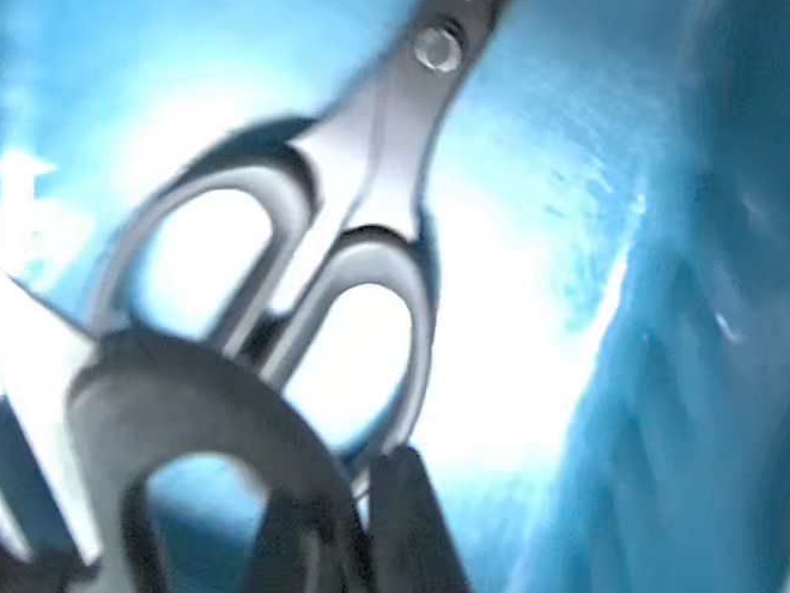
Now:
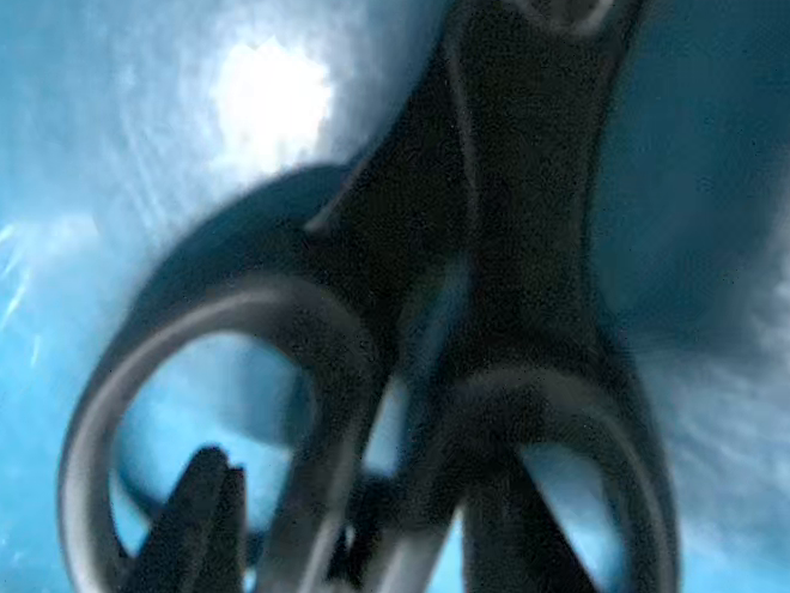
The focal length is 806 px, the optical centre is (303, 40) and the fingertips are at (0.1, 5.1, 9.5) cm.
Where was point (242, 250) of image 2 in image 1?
[250, 149]
